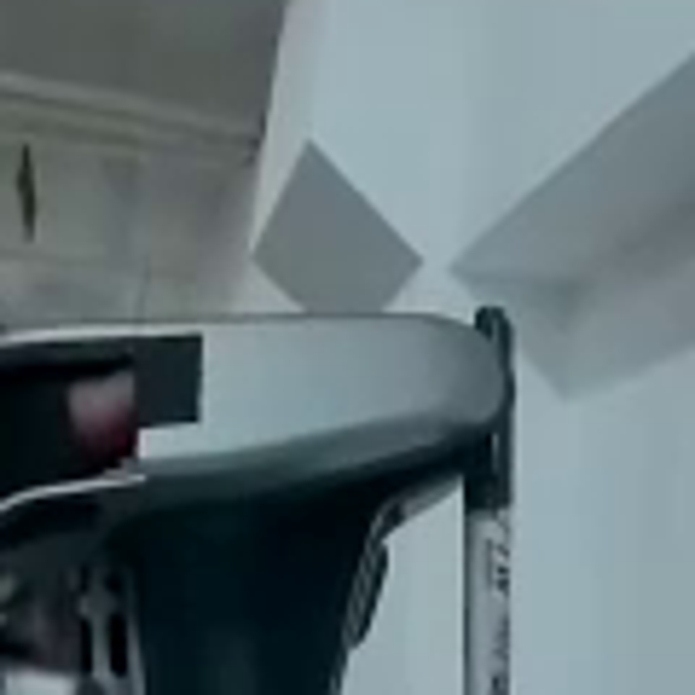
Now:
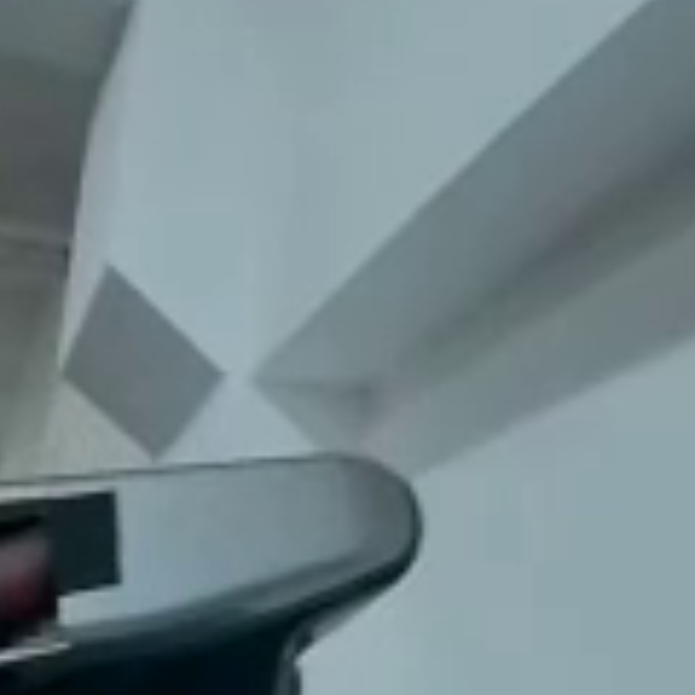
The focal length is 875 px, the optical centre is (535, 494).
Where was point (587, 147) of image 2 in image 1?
out of view
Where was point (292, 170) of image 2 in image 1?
[500, 52]
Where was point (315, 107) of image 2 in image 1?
out of view
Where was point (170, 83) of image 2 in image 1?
out of view
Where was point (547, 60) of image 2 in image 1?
out of view
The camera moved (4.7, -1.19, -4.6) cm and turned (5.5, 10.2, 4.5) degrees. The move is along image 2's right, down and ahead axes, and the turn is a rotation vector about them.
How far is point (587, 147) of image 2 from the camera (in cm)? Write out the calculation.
In image 1: out of view, so can't triangulate
Depth by eye ≈ 67.2 cm
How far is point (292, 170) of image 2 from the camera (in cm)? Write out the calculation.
In image 1: (500, 52)
Lens distortion: too large to triangulate
Depth by eye ≈ 101.2 cm
